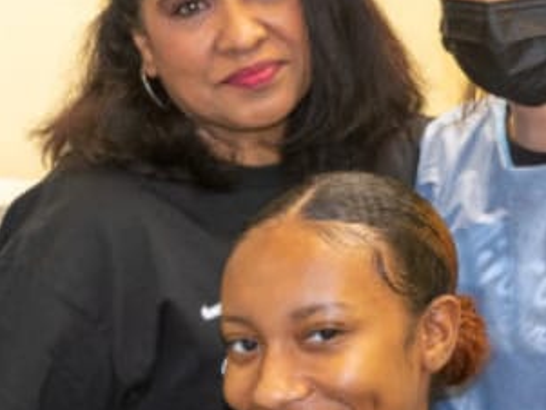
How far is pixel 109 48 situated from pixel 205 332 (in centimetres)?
34

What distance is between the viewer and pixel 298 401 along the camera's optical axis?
126 cm

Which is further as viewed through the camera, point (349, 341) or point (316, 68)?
point (316, 68)

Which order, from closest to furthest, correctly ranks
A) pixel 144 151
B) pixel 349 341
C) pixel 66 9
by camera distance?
1. pixel 349 341
2. pixel 144 151
3. pixel 66 9

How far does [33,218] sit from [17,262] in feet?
0.17

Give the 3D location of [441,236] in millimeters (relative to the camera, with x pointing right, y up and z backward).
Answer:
(148, -28, -1375)

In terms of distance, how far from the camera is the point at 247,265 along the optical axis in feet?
4.35

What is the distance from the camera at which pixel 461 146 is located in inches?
63.1

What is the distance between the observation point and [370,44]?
5.21 ft

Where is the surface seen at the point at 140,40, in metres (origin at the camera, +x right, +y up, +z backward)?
(-0.13, 0.16, -1.56)

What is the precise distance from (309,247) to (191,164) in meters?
0.24

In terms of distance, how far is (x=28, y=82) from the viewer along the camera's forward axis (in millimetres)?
2968

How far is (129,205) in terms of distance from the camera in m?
1.46

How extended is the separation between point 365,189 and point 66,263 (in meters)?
0.28

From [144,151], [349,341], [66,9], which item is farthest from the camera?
[66,9]

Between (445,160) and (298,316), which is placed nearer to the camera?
(298,316)

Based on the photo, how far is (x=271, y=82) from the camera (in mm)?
1484

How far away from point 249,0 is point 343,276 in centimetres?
33

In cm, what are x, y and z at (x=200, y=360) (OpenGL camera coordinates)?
(-7, -14, -145)

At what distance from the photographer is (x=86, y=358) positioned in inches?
55.9

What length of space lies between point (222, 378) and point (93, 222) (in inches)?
7.3

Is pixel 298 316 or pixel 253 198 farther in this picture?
pixel 253 198

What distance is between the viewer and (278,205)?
1.37 m
